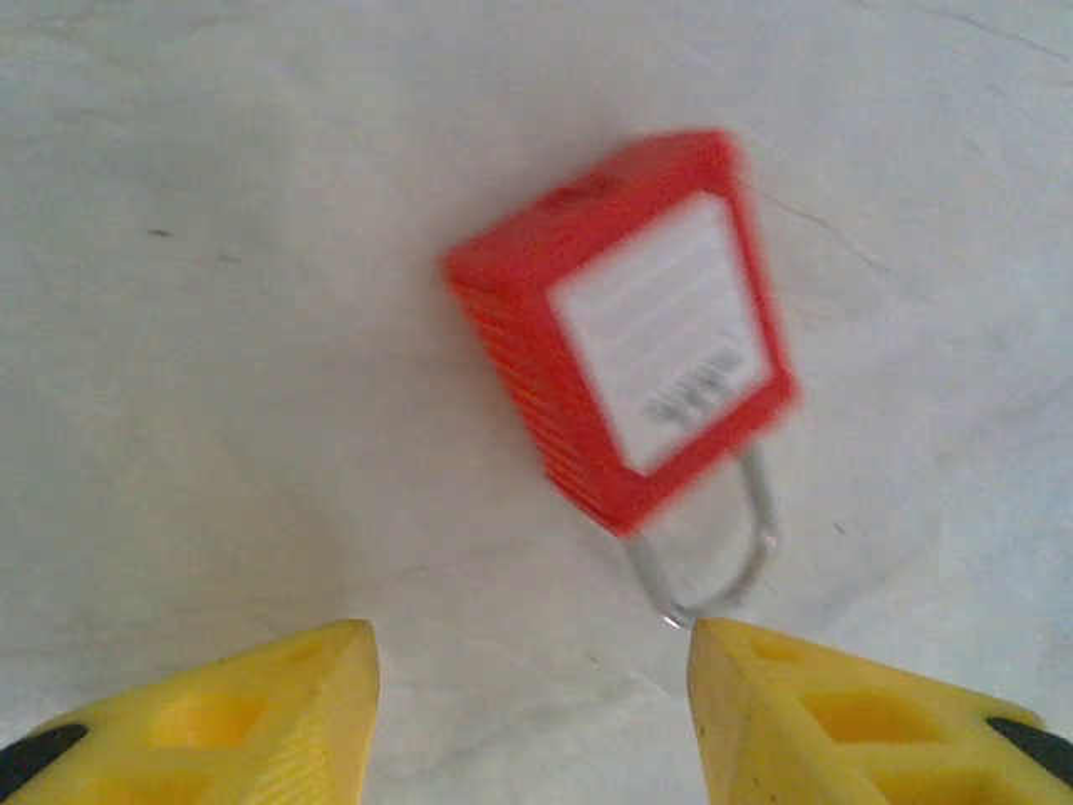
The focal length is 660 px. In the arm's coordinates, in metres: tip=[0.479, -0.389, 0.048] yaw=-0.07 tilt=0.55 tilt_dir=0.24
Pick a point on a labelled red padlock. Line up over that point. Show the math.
Labelled red padlock: pixel (616, 301)
Where the gripper would land: (469, 585)
Offset right in the image: about 0.012 m
Offset up in the image: about 0.049 m
Image right, in the arm's axes = (cos(yaw), sin(yaw)) = (cos(-0.07), sin(-0.07)) = (0.998, -0.070)
Image up, in the arm's axes = (-sin(yaw), cos(yaw)) = (0.070, 0.998)
Move = offset right * image right + offset up * image up = 0.012 * (0.998, -0.070) + 0.049 * (0.070, 0.998) = (0.015, 0.048) m
Goal = tip + move = (0.479, -0.389) + (0.015, 0.048) = (0.494, -0.341) m
Length of the move = sqrt(0.015^2 + 0.048^2) = 0.050 m
Lined up before the move (within 0.02 m)? 0.050 >= 0.02, so no
